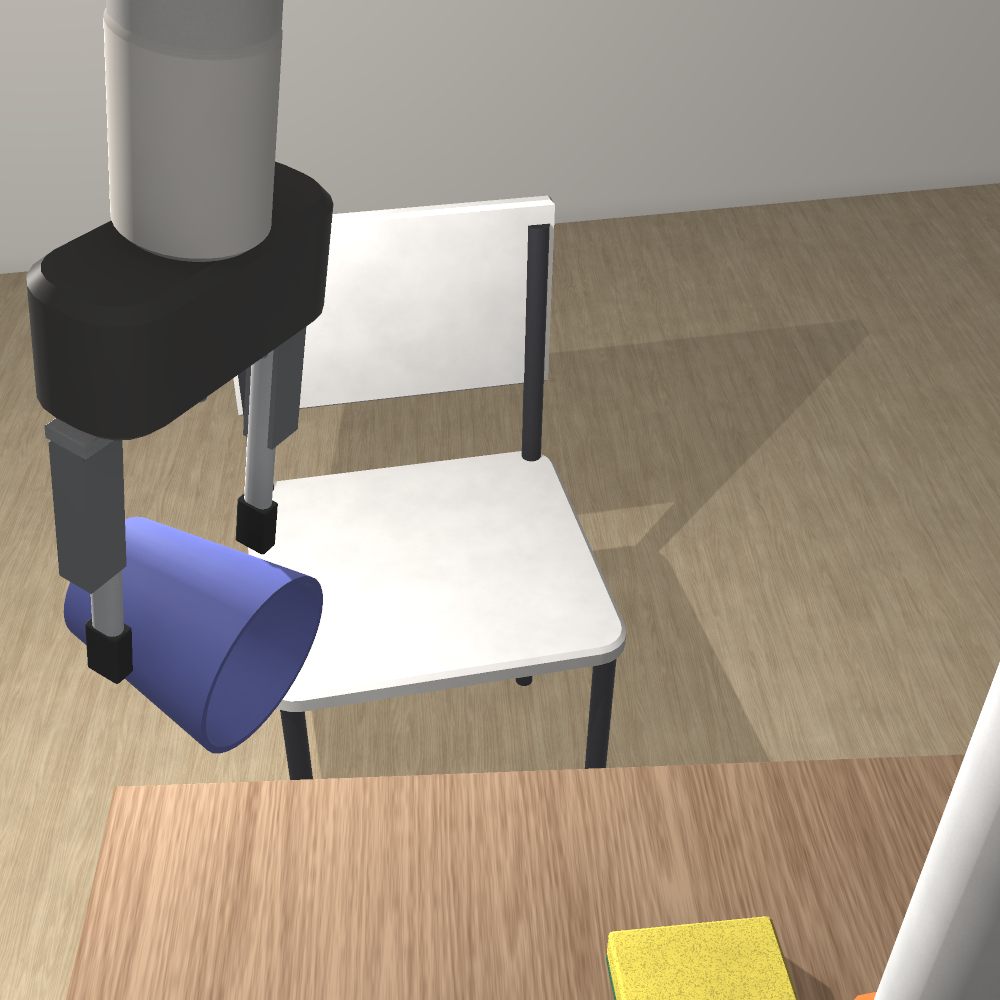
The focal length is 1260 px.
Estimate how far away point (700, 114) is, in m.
3.336
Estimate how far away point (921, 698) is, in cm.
206.6
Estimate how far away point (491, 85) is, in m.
3.162
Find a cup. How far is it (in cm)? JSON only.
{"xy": [201, 626], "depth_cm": 49.2}
